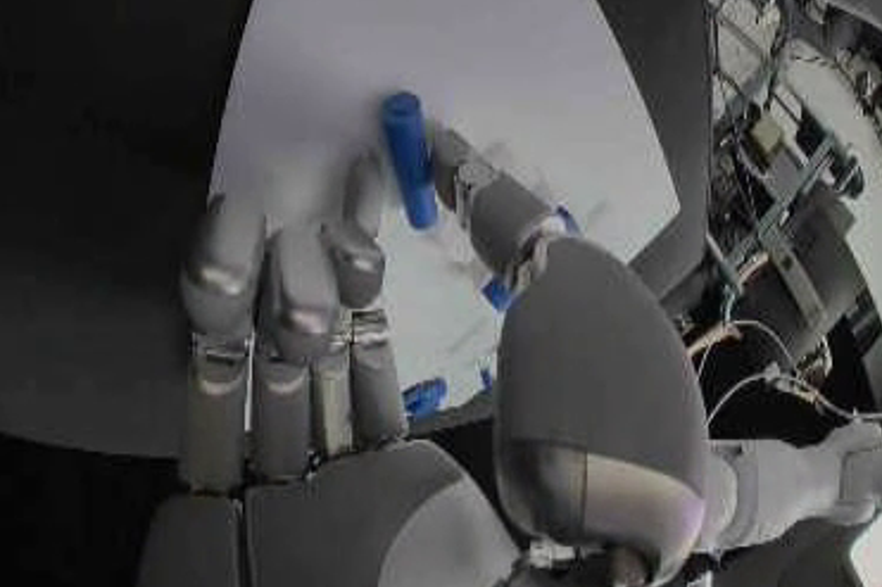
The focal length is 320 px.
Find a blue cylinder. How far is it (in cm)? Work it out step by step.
Position in the image: (407, 155)
Edge pixels: (397, 93), (423, 229)
Span in the image = √((423 − 397)² + (229 − 93)²) = 138 px
True span ≈ 5.1 cm
Depth = focal length × true span ÷ span in the image = 320 × 5.1 ÷ 138 = 11.8 cm
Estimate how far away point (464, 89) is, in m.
0.117
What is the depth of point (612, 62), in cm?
12.5
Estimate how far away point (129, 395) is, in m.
0.196
